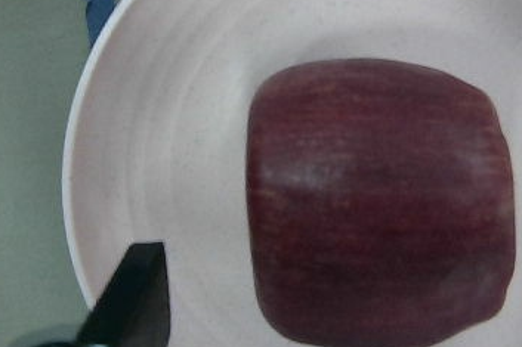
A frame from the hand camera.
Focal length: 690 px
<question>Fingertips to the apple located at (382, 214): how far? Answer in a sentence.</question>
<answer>The straight-line distance between the gripper tips and the apple located at (382, 214) is 1.5 cm.</answer>
